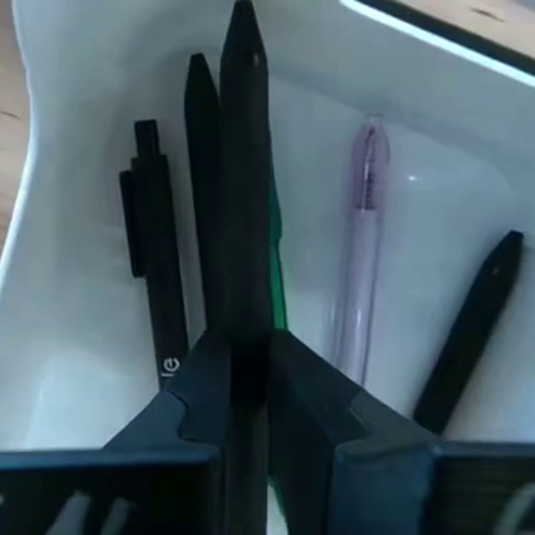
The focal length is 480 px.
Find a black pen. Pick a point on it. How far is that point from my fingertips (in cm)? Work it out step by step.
Where the fingertips would meet: pixel (251, 350), depth: about 10.9 cm
Black pen: pixel (482, 309), depth: about 15.1 cm
Forward = object depth - fingertip depth = 15.1 - 10.9 = 4.2 cm
Right of the fingertips: about 7.7 cm
Down from the fingertips: about -0.6 cm
Distance = sqrt(forward^2 + right^2 + down^2) = sqrt(4.2^2 + 7.7^2 + (-0.6)^2) = 8.8 cm
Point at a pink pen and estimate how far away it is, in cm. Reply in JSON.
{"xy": [372, 155], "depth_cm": 14.2}
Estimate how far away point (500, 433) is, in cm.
15.5
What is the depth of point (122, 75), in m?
0.137
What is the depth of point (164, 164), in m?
0.140
